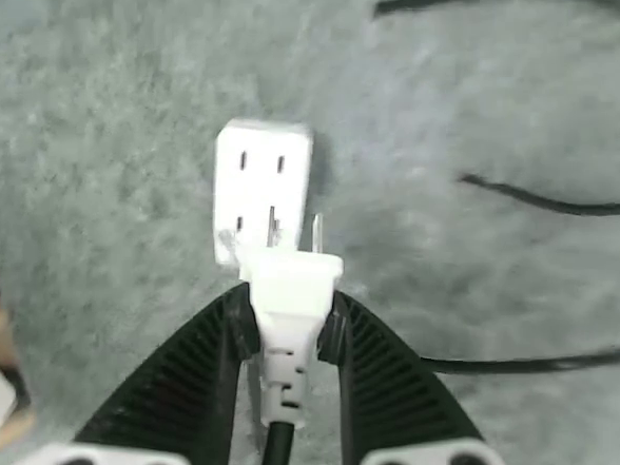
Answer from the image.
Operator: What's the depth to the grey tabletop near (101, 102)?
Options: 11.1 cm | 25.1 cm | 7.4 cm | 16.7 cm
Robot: 16.7 cm
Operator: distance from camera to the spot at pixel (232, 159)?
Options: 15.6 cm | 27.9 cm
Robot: 15.6 cm
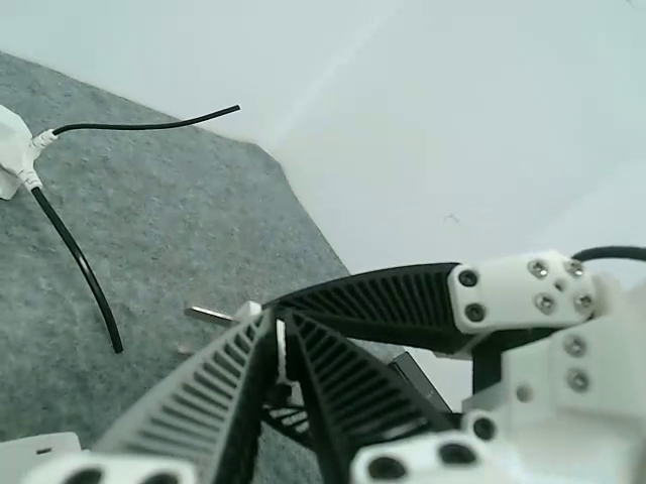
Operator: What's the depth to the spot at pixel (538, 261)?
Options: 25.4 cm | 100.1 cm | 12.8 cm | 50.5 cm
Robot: 12.8 cm
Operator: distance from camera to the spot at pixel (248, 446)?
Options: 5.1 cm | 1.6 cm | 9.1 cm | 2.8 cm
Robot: 9.1 cm
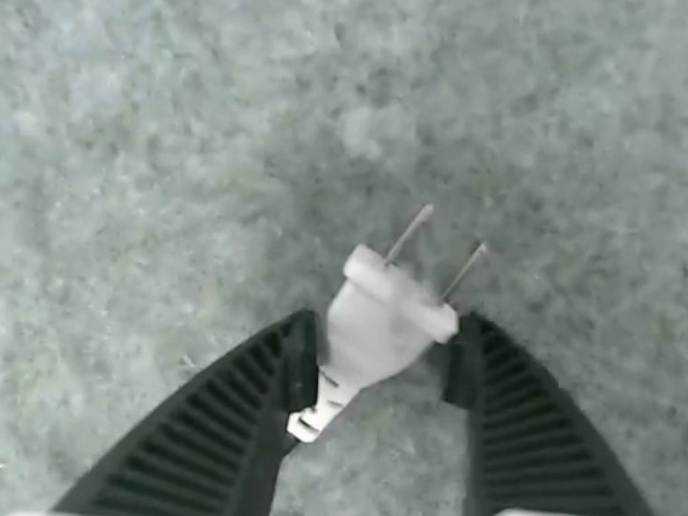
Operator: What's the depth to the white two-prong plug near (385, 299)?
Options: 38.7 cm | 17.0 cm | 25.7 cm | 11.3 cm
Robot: 11.3 cm
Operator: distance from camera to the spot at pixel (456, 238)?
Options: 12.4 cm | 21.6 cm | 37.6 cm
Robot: 12.4 cm
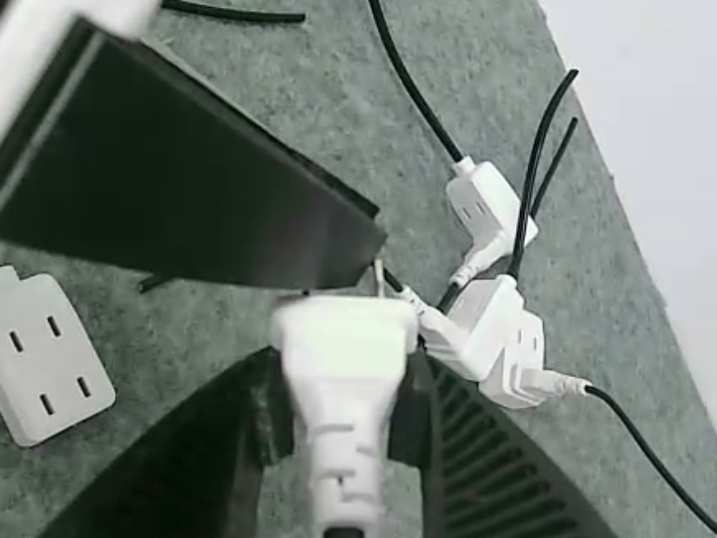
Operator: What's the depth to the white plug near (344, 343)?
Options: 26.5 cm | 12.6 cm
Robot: 12.6 cm
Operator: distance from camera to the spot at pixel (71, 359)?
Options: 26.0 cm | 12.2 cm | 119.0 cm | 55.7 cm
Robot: 26.0 cm
